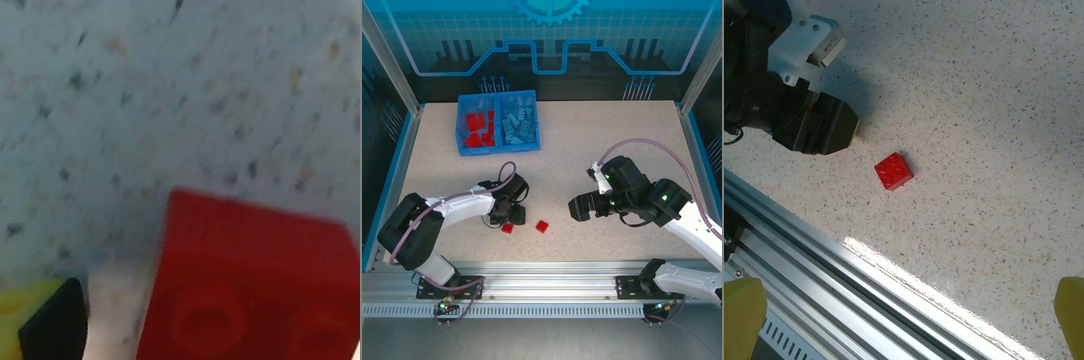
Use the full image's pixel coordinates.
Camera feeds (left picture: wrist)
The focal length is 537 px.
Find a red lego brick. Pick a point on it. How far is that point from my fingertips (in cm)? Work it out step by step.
Where the fingertips would meet: pixel (239, 308), depth ~ 9.3 cm
Red lego brick: pixel (253, 264), depth ~ 7.4 cm
Ahead = object depth - fingertip depth = 7.4 - 9.3 = -1.9 cm
Right of the fingertips ~ 0.2 cm
Down from the fingertips ~ -1.3 cm
Total distance = sqrt(ahead**2 + right**2 + down**2) = sqrt((-1.9)**2 + 0.2**2 + (-1.3)**2) = 2.3 cm
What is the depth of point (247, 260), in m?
0.075
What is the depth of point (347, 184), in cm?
9.1
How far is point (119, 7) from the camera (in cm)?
8.0
